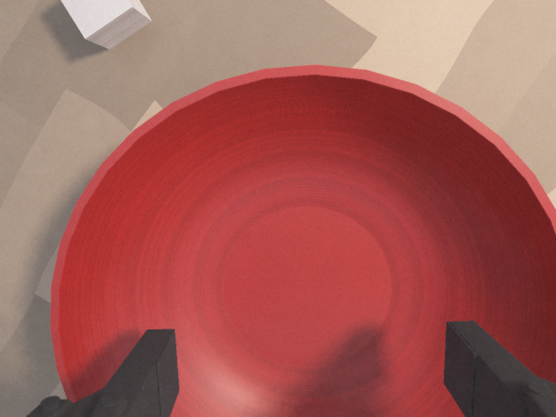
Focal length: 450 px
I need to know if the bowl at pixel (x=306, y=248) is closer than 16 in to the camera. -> Yes.
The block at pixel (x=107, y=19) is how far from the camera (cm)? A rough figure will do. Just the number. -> 17
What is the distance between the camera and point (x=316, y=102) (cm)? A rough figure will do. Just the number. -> 16
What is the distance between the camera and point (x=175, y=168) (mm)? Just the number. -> 173
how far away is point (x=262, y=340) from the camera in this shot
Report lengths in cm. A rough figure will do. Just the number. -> 21
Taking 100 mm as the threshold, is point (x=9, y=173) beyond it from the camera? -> Yes.
